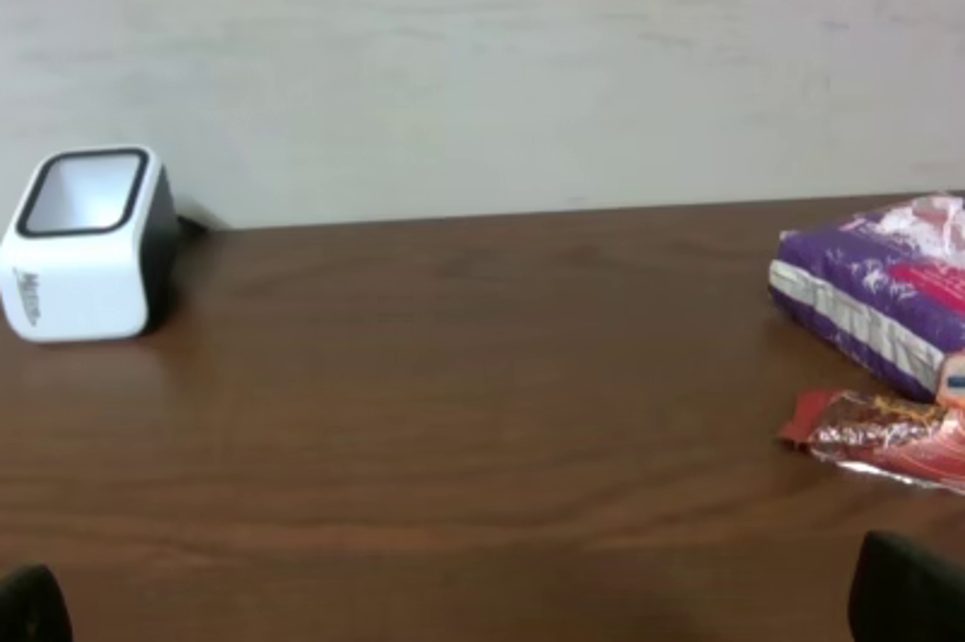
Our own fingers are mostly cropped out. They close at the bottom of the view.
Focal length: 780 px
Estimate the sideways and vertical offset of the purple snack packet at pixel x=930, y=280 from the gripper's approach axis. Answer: You'd move 23.8 cm right and 6.1 cm down.
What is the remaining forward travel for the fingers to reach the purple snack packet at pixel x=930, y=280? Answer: About 28.6 cm.
